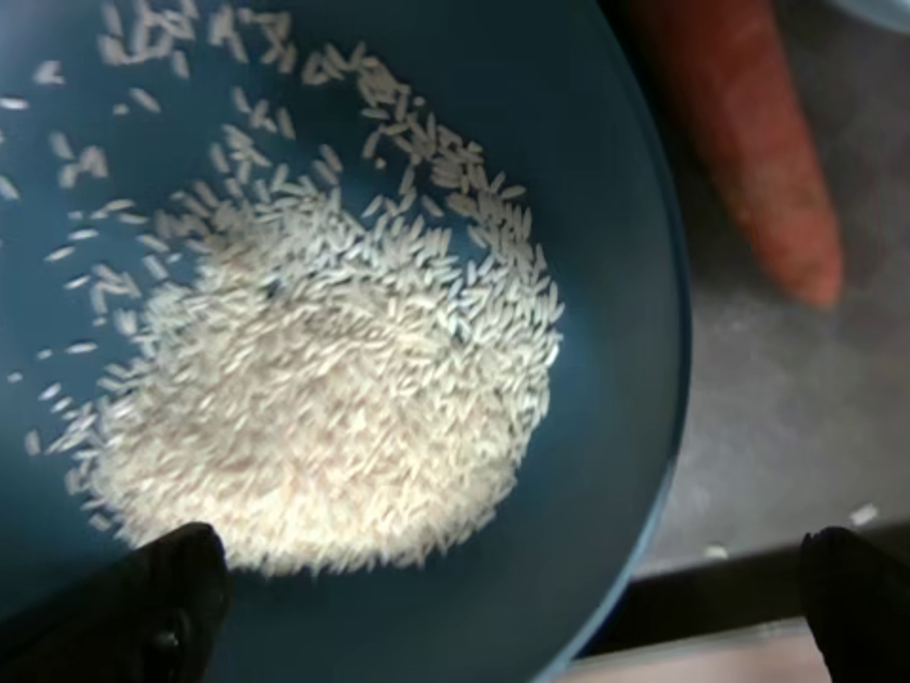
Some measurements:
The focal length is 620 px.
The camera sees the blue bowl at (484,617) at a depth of 14.6 cm.
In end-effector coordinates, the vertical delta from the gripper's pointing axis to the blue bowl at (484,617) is 5.1 cm down.
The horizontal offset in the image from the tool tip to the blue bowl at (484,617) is 0.6 cm left.
